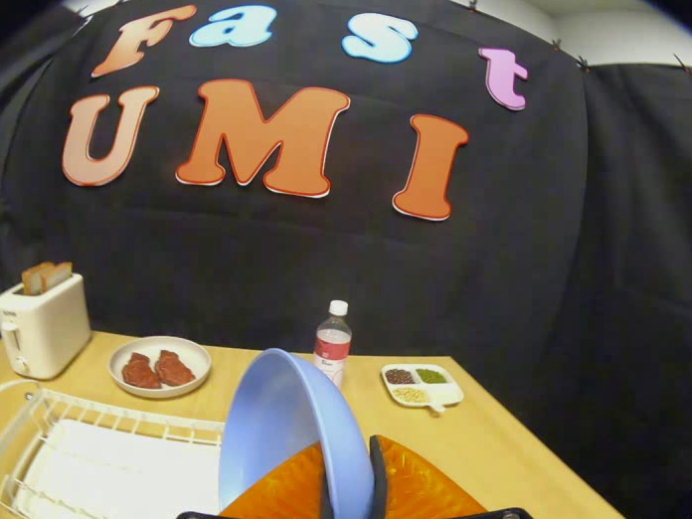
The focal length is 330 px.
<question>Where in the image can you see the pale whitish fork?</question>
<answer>No pale whitish fork visible.</answer>
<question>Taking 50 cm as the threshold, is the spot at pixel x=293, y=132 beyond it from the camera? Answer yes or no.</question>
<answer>Yes.</answer>
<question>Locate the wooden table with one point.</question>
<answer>x=500, y=470</answer>
